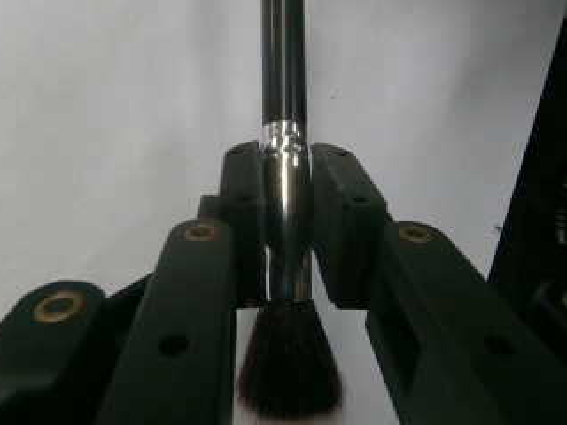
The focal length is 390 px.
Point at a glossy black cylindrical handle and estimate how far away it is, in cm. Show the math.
Location: (284, 52)
Edge pixels: (263, 62), (303, 62)
Size in pixels = 303 - 263 = 40 px
Real size ≈ 1.0 cm
Distance = focal length × real size / size in pixels = 390 × 1.0 / 40 = 9.8 cm
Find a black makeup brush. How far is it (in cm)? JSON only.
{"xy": [287, 386], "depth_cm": 8.4}
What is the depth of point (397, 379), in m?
0.070
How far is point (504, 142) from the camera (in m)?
0.168
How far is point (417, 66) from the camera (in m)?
0.172
